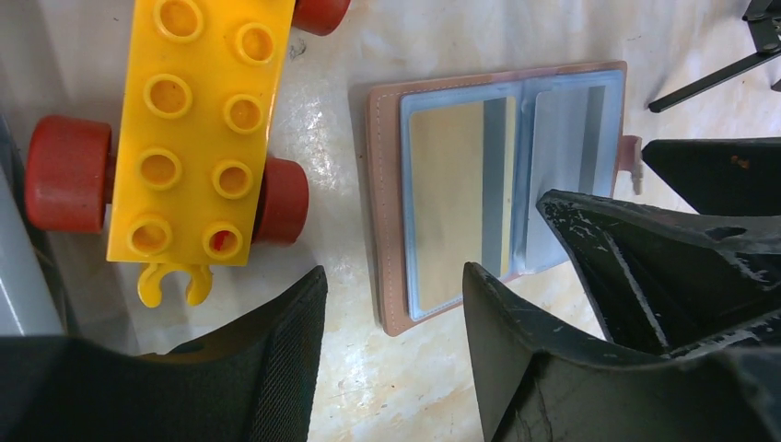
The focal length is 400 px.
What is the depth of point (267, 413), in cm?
7.3
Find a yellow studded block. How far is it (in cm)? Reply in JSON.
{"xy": [207, 43], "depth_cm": 8.7}
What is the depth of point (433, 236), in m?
0.168
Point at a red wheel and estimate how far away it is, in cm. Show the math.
Location: (72, 140)
Edges: (62, 230), (71, 118)
Size in the image = √((71 - 62)² + (230 - 118)²) = 112 px
Actual size ≈ 2.5 cm
Distance = focal length × actual size / size in the image = 400 × 2.5 / 112 = 8.9 cm
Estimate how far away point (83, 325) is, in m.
0.116
